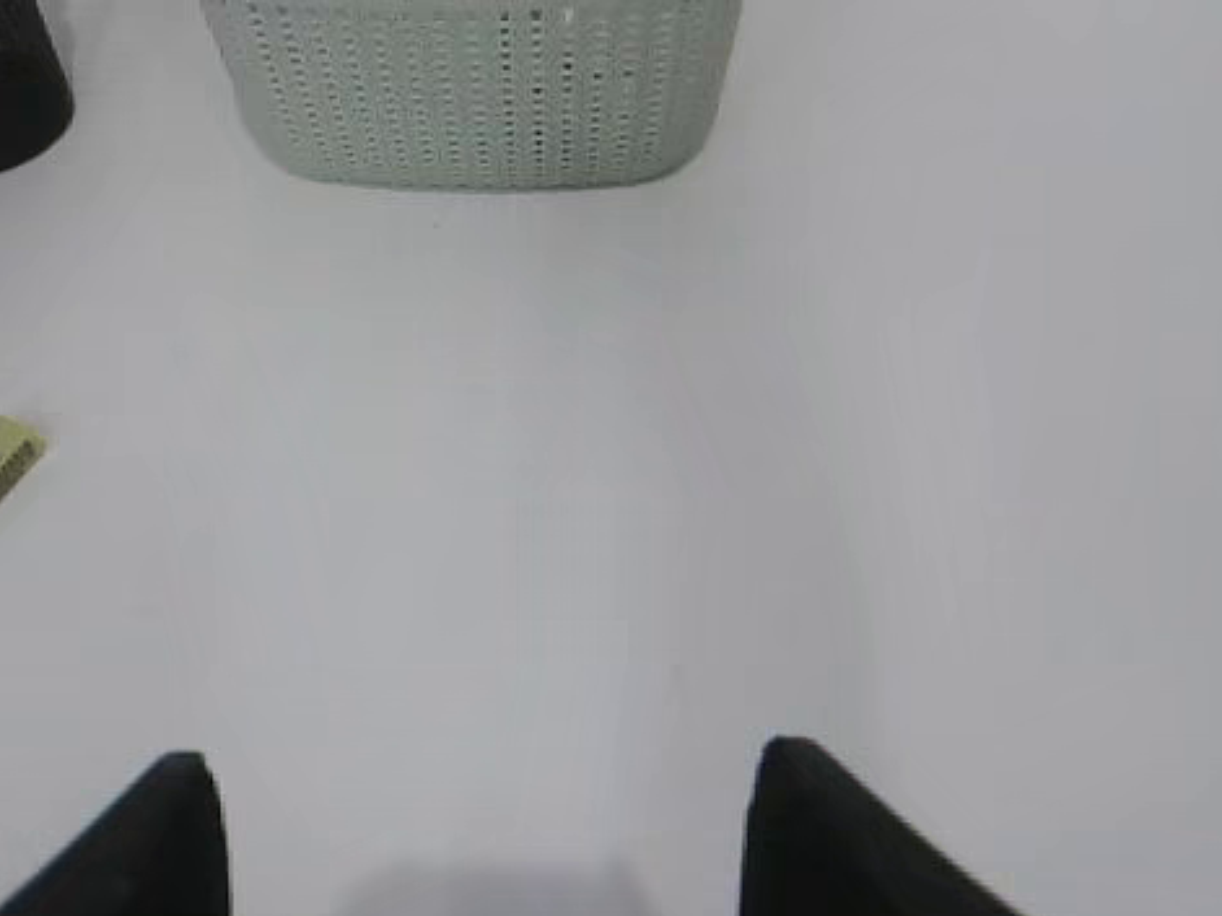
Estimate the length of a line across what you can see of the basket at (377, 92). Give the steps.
Physical size ≈ 17.8 cm
Edges: (239, 94), (719, 94)
Size in the image = 719 - 239 = 480 px
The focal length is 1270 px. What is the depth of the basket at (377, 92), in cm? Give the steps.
Distance = focal length × physical size / size in the image = 1270 × 17.8 / 480 = 47.1 cm
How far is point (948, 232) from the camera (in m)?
0.46
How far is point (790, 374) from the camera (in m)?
0.43
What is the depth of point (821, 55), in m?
0.53
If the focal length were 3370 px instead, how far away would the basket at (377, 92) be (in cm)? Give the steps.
Distance = focal length × physical size / size in the image = 3370 × 17.8 / 480 = 125.0 cm
